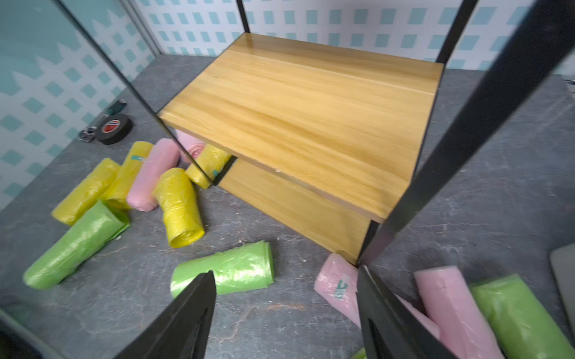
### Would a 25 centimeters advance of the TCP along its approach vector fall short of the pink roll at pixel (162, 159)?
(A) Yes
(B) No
(A) Yes

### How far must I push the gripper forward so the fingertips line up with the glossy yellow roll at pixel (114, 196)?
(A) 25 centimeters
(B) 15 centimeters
(A) 25 centimeters

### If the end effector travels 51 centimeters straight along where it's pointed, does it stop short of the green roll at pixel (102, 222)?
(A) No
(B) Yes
(A) No

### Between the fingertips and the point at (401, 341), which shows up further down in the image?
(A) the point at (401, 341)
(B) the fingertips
(A) the point at (401, 341)

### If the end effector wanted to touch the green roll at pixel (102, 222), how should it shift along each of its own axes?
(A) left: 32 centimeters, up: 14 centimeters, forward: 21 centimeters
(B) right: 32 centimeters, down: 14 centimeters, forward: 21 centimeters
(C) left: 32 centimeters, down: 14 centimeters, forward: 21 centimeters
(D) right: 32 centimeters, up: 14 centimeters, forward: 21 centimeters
(C) left: 32 centimeters, down: 14 centimeters, forward: 21 centimeters

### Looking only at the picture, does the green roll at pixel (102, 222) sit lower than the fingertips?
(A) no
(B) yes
(A) no

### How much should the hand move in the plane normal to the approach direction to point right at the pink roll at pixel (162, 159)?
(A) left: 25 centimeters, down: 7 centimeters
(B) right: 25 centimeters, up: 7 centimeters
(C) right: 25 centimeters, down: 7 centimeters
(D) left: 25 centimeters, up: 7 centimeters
(A) left: 25 centimeters, down: 7 centimeters

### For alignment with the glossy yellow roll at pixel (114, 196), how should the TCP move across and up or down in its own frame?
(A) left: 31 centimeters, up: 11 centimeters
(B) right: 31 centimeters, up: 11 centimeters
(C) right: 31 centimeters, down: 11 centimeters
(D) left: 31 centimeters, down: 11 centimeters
(D) left: 31 centimeters, down: 11 centimeters

